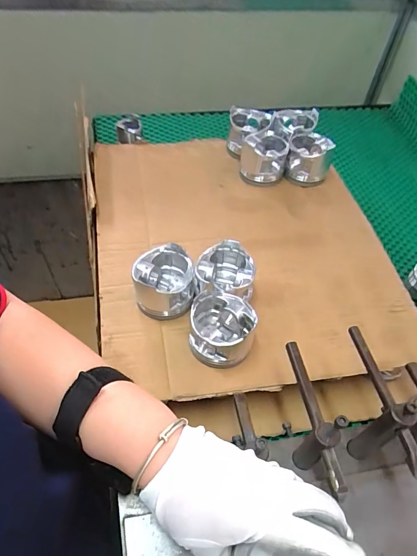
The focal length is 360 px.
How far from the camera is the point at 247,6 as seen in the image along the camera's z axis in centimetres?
107.7

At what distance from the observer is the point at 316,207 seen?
0.73 metres

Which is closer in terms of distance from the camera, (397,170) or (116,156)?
(116,156)

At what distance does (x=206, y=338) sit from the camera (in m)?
0.44

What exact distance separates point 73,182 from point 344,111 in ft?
2.61

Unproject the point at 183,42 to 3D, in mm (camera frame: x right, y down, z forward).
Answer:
(-69, -570, 1128)

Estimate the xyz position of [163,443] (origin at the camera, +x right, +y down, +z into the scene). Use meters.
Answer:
(-0.033, 0.121, 0.237)

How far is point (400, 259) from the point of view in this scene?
0.81 metres

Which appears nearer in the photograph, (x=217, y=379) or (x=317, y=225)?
(x=217, y=379)

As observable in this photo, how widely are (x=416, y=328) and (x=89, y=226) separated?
0.55 meters

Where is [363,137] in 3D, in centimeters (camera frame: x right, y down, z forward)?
(41.8, -34.7, 112.2)

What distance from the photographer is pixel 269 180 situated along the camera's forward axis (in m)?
0.75

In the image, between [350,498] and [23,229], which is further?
[23,229]

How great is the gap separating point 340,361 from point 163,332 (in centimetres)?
25.0

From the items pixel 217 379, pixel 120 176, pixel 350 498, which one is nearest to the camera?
pixel 350 498

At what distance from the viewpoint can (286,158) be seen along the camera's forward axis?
2.474ft

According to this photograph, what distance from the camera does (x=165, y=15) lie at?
106.9 cm

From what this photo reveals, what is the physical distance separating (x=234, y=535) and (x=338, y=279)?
0.47 meters

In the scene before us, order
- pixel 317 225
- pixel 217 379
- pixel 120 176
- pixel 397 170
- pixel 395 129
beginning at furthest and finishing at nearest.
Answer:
pixel 395 129 → pixel 397 170 → pixel 120 176 → pixel 317 225 → pixel 217 379

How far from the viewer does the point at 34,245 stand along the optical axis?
123.8 centimetres

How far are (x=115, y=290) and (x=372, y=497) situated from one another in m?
0.43

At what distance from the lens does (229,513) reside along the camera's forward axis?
20.5 centimetres

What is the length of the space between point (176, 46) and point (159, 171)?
50.9cm
